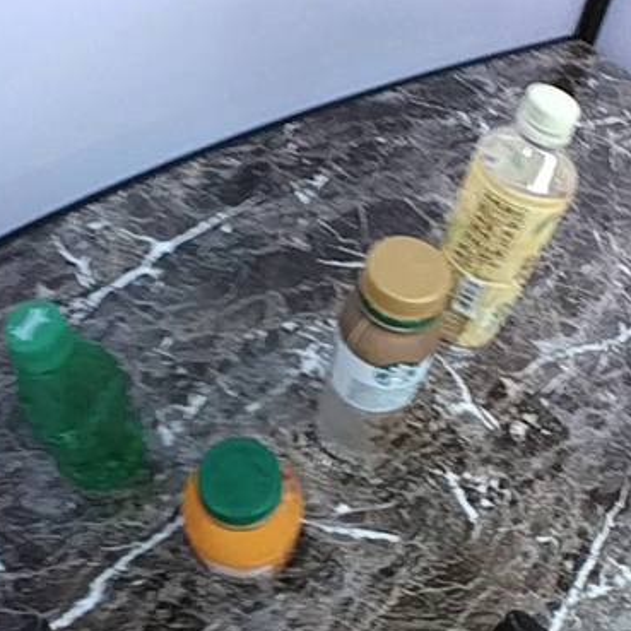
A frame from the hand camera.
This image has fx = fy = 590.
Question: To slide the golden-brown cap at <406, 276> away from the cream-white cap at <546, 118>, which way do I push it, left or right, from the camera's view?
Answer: left

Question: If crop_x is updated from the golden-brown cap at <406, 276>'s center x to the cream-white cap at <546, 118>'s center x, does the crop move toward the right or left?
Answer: right

